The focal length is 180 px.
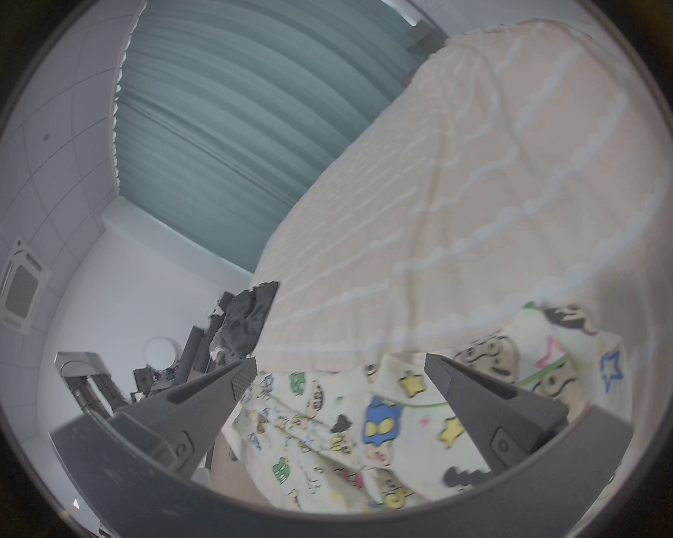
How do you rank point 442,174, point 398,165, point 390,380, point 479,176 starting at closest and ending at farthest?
1. point 390,380
2. point 479,176
3. point 442,174
4. point 398,165

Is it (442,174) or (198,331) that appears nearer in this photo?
(442,174)

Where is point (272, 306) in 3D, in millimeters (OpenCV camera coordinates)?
(-214, 126, 584)

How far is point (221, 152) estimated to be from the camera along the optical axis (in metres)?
1.280

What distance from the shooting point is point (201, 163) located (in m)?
1.339

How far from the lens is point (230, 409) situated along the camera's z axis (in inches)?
2.45

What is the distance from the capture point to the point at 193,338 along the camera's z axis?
6.349 ft

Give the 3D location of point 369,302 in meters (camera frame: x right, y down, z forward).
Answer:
(0.043, 0.043, 0.230)

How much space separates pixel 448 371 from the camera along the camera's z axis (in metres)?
0.067

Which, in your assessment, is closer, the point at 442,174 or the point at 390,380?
the point at 390,380

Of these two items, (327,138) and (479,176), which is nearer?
(479,176)

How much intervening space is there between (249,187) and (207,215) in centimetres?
76.4

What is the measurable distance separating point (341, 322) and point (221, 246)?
2595 millimetres

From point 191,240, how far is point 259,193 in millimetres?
1526

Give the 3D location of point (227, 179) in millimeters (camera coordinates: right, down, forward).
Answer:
(-1059, -867, 1496)

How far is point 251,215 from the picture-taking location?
6.049 ft

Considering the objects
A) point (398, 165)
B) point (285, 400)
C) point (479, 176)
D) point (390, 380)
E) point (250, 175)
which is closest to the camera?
point (390, 380)

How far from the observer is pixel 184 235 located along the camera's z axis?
7.018ft

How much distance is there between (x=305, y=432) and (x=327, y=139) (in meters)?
1.582

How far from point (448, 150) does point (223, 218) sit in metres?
2.269

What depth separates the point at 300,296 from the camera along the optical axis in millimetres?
435

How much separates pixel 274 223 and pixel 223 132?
40.97 inches

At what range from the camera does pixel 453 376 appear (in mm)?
63
